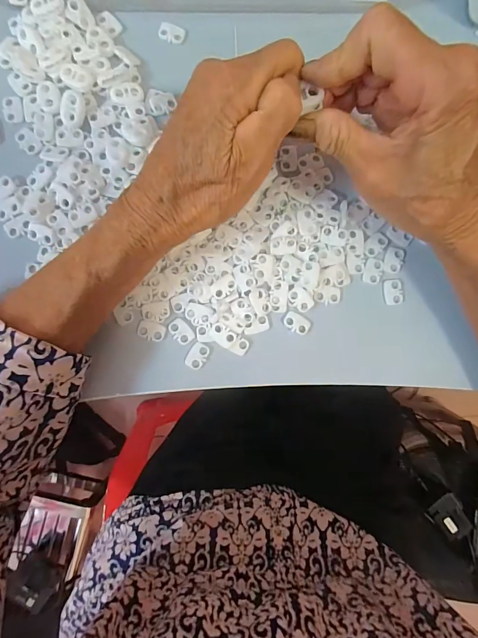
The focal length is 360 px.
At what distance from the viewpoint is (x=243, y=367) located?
0.249m

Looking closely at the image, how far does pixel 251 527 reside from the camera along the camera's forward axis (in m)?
0.327

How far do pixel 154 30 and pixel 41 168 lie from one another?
0.128 meters

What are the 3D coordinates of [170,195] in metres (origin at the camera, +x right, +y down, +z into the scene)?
(-0.034, -0.062, 0.182)

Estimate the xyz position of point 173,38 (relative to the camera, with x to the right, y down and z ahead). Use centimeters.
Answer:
(-4.6, -20.0, 25.7)

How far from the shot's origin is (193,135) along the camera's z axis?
17.2 centimetres

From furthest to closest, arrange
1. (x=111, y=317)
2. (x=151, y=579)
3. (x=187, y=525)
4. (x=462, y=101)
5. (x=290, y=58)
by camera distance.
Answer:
(x=187, y=525) → (x=151, y=579) → (x=111, y=317) → (x=290, y=58) → (x=462, y=101)

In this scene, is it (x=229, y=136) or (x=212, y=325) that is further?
(x=212, y=325)

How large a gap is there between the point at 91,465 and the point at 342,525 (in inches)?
32.32

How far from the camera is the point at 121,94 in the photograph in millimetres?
245

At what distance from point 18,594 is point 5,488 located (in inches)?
25.82

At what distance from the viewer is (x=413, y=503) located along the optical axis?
1.957ft

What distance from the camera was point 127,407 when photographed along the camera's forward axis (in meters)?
1.008

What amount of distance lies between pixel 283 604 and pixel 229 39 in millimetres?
400

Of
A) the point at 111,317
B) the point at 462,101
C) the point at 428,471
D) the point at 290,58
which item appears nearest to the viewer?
the point at 462,101

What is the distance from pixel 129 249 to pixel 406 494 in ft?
2.054

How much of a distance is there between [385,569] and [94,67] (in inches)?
17.63

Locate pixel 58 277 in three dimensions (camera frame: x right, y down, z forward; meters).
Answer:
(-0.096, -0.022, 0.192)

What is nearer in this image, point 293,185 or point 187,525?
point 293,185

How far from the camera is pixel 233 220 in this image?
0.250 m

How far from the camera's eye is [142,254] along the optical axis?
195 millimetres

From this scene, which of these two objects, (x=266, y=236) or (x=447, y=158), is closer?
(x=447, y=158)

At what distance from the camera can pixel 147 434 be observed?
0.738m
